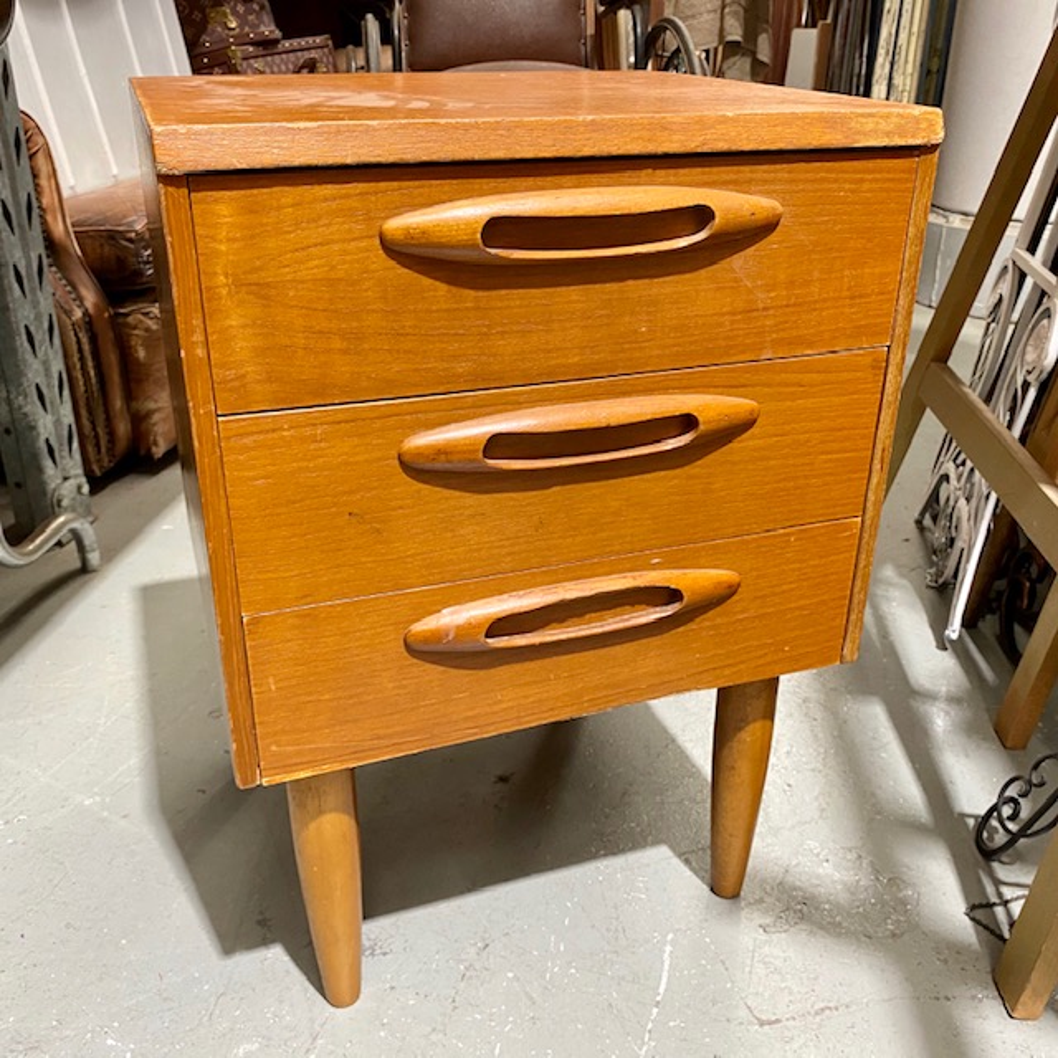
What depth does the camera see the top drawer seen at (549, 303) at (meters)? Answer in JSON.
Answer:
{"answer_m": 0.891}
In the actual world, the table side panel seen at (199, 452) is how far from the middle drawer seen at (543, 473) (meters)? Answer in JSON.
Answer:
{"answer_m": 0.202}
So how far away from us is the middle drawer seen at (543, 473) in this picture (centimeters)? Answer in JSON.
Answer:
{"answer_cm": 93.1}
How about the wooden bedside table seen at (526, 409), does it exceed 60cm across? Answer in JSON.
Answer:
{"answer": false}
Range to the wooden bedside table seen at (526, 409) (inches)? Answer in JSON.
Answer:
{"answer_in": 35.9}
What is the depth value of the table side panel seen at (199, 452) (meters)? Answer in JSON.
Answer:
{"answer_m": 0.855}
